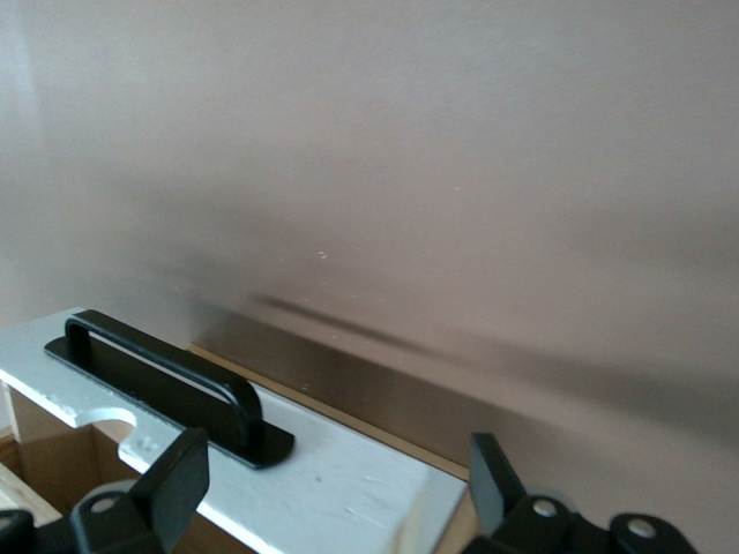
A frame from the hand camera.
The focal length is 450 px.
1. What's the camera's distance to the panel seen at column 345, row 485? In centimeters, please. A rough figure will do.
I'd estimate 27 cm.
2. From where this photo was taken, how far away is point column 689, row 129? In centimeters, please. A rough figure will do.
Around 22 cm.
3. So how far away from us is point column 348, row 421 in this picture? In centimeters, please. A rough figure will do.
About 39 cm.
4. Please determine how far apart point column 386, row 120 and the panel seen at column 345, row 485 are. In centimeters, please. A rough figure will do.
Around 24 cm, point to point.
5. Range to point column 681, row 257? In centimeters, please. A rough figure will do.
24 cm or so.
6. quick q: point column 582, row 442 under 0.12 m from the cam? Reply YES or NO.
NO
